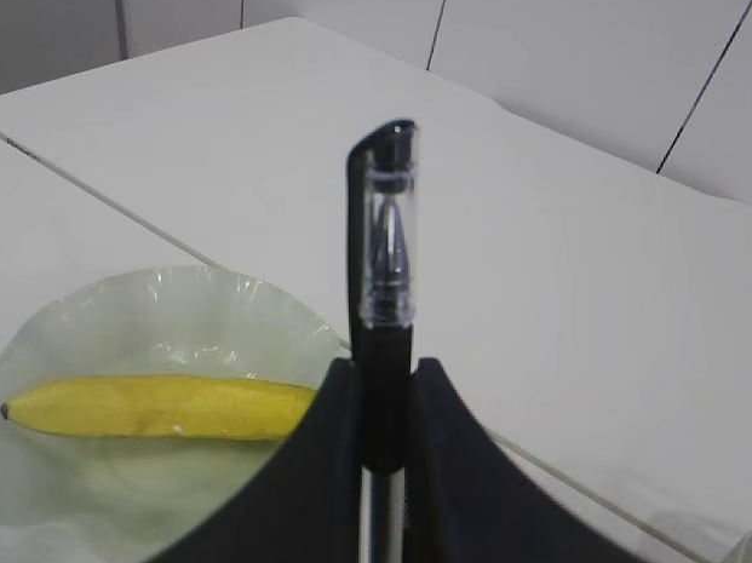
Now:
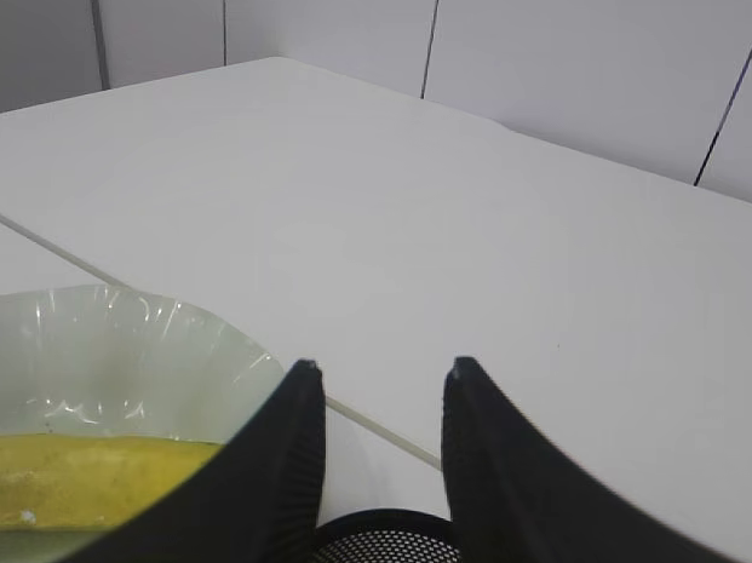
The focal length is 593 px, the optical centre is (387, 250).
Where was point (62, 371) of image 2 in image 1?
[175, 326]
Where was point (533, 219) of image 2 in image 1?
[519, 204]
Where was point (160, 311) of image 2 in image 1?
[247, 286]
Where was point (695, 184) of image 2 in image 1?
[658, 172]
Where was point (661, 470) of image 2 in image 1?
[594, 414]
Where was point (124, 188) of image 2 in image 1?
[180, 160]
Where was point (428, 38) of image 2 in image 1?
[437, 15]
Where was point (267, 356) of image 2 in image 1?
[326, 326]
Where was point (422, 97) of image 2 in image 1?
[427, 69]
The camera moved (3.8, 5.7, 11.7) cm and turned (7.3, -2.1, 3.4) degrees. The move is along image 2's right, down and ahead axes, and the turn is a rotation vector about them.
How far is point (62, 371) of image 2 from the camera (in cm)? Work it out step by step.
Match in image 1: (175, 326)
Lens distortion: small
With the camera's turn undone = (175, 326) rotated by (-7.3, 2.1, -3.4) degrees = (201, 415)
Disparity in x = 201 - 62 = 139 px
Pixels from centre = 201 - 387 = -186 px
Depth = (focal length * move right - pixels from centre * move ahead) / disparity = (593 * 3.8 - (-186) * 11.7) / 139 = (2253.4 - (-2176.2)) / 139 = 4429.6 / 139 = 31.9 cm
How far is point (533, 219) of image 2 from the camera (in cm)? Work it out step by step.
Match in image 1: (519, 204)
Lens distortion: small
With the camera's turn undone = (519, 204) rotated by (-7.3, 2.1, -3.4) degrees = (541, 271)
Disparity in y = 271 - 219 = 52 px
Pixels from centre = 271 - 250 = 21 px
Depth = (focal length * move down - pixels from centre * move ahead) / disparity = (593 * 5.7 - 21 * 11.7) / 52 = (3380.1 - 245.7) / 52 = 3134.4 / 52 = 60.3 cm
